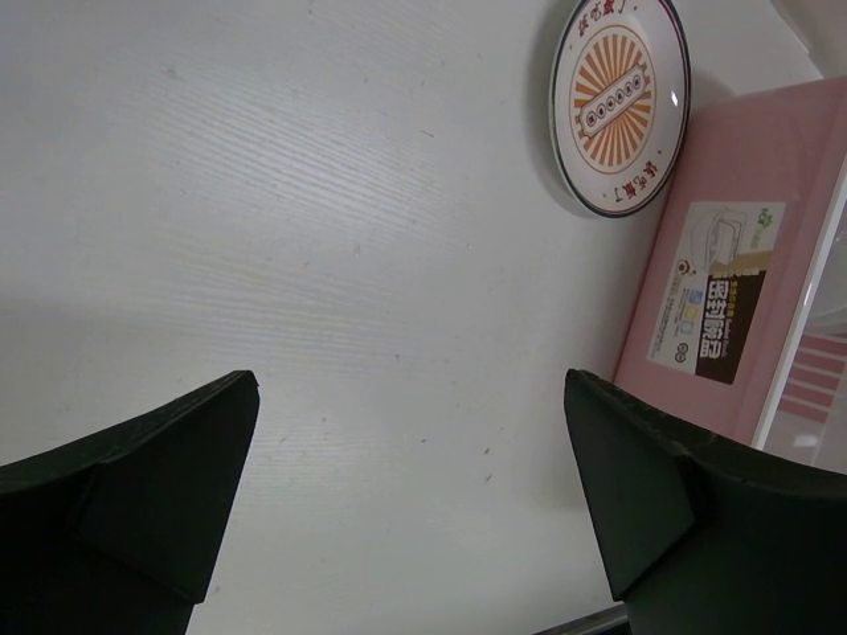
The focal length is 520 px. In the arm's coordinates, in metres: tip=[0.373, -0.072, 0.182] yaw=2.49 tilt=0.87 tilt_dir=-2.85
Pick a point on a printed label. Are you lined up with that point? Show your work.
Printed label: pixel (724, 250)
Where the gripper would land if it went straight down: (241, 299)
Gap right in the image ≈ 0.376 m
Gap up in the image ≈ 0.013 m
Image right, in the arm's axes = (cos(yaw), sin(yaw)) = (cos(2.49), sin(2.49)) = (-0.795, 0.606)
Image up, in the arm's axes = (-sin(yaw), cos(yaw)) = (-0.606, -0.795)
Move = gap right × image right + gap up × image up = 0.376 × (-0.795, 0.606) + 0.013 × (-0.606, -0.795) = (-0.307, 0.218) m
Target = tip + move = (0.373, -0.072) + (-0.307, 0.218) = (0.066, 0.146) m
Distance to move = √((-0.307)² + 0.218²) = 0.377 m
Lined up (within 0.02 m)? 0.377 ≥ 0.02, so no
